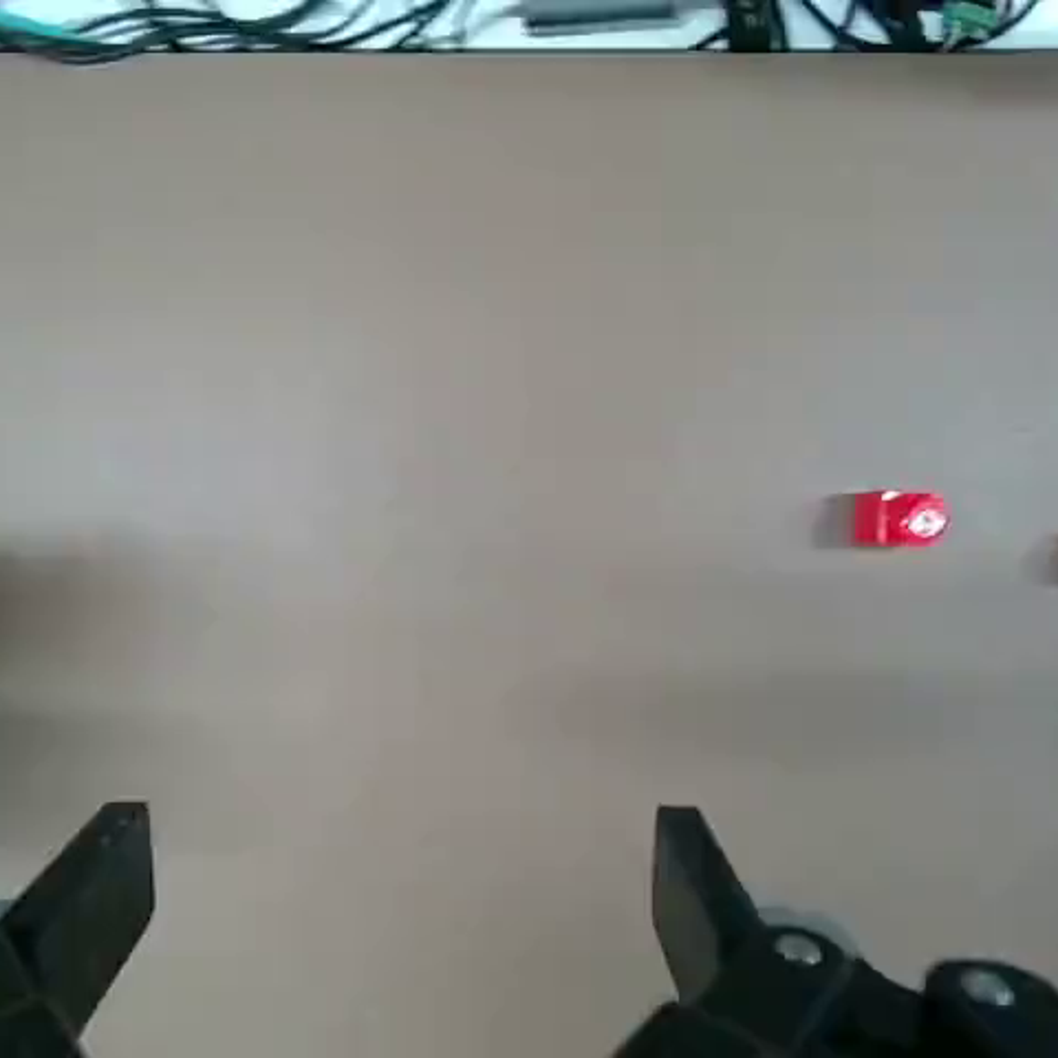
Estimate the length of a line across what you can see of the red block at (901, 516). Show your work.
Actual size ≈ 3.2 cm
Opposite edges: (901, 490), (901, 545)
Size in pixels = 545 - 490 = 55 px
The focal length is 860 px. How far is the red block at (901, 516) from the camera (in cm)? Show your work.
Depth = focal length * actual size / size in pixels = 860 * 3.2 / 55 = 50.0 cm
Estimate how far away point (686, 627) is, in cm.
53.8
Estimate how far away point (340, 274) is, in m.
0.54
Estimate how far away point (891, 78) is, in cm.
52.7
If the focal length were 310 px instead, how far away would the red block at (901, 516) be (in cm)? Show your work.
Depth = focal length * actual size / size in pixels = 310 * 3.2 / 55 = 18.0 cm
